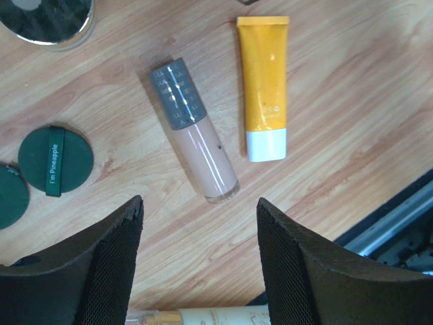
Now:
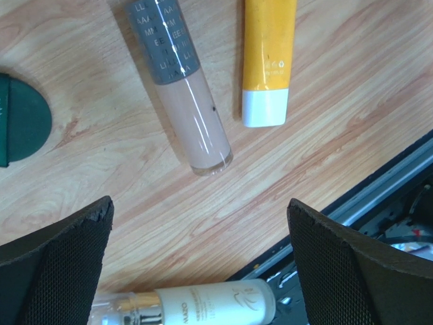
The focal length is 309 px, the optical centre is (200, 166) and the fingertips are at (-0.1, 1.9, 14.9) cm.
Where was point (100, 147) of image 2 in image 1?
[130, 181]
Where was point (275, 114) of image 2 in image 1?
[276, 150]
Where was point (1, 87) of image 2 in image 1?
[58, 137]
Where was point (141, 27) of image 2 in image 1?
[159, 88]
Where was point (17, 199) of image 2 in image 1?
[65, 223]
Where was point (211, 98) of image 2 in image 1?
[217, 139]
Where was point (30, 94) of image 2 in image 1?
[78, 141]
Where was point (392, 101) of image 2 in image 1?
[394, 135]
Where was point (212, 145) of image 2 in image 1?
[220, 176]
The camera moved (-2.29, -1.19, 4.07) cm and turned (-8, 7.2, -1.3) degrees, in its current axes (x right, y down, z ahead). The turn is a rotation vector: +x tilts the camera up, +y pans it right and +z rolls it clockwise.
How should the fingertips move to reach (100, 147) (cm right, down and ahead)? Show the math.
In image 1: (130, 181)
Lens distortion: small
Without the rotation = (130, 181) rotated by (8, -7.2, 1.3) degrees = (88, 135)
Parallax in x = 88 - 100 = -12 px
Pixels from centre = 88 - 200 = -112 px
Depth = (focal length * move right - pixels from centre * move ahead) / parallax = (309 * (-2.29) - (-112) * 4.07) / (-12) = (-707.61 - (-455.84)) / (-12) = -251.77 / (-12) = 21.0 cm
Right of the camera = (x - centre x) * depth / focal length = (100 - 200) * 21.0 / 309 = -6.8 cm
Down from the camera = (y - centre y) * depth / focal length = (147 - 166) * 21.0 / 309 = -1.3 cm
From the fingertips = (right, down, depth) - fingertips = (-6.8, -1.3, 21.0) - (-0.1, 1.9, 14.9) = (-6.7, -3.2, 6.1) cm
If I closed now, would that point be between the fingertips? no
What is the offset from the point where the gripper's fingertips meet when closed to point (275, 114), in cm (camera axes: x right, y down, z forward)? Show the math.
In image 1: (276, 150)
Lens distortion: small
Without the rotation = (276, 150) rotated by (8, -7.2, 1.3) degrees = (238, 108)
Parallax in x = 238 - 275 = -37 px
Pixels from centre = 238 - 200 = 38 px
Depth = (focal length * move right - pixels from centre * move ahead) / parallax = (309 * (-2.29) - 38 * 4.07) / (-37) = (-707.61 - 154.66) / (-37) = -862.27 / (-37) = 23.3 cm
Right of the camera = (x - centre x) * depth / focal length = (275 - 200) * 23.3 / 309 = 5.7 cm
Down from the camera = (y - centre y) * depth / focal length = (114 - 166) * 23.3 / 309 = -3.9 cm
From the fingertips = (right, down, depth) - fingertips = (5.7, -3.9, 23.3) - (-0.1, 1.9, 14.9) = (5.8, -5.8, 8.4) cm
If I closed now, would that point be between the fingertips? no
